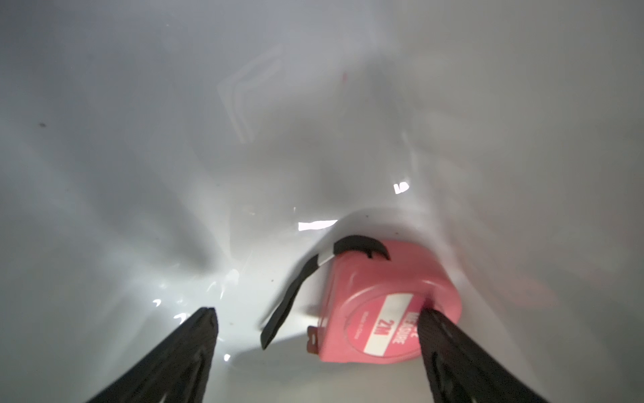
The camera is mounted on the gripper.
Input: What's the distance from my viewpoint to the pink tape measure at (383,307), in cm?
Output: 9.2
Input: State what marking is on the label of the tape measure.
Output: "2M" printed on a white band
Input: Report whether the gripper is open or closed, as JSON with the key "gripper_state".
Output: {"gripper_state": "open"}
Input: Is the spot at (344,342) or the spot at (174,139) the nearer one?
Output: spot at (174,139)
Input: Need to know if the spot at (100,75) is further from the camera than the spot at (355,309). (Y/N)
Output: N
Input: What's the depth to the spot at (74,97), in cm?
Output: 7.0
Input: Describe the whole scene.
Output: A pinkish-red tape measure with a black wrist strap lies on a glossy, pale grey-white surface. Two dark gripper fingers reach in from the bottom edge, one on each side of it. Small bright reflections show on the shiny surface, and the right side of the view is blurry.
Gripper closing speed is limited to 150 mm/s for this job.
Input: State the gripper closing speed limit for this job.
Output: The gripper closing speed limit is 150 mm/s.
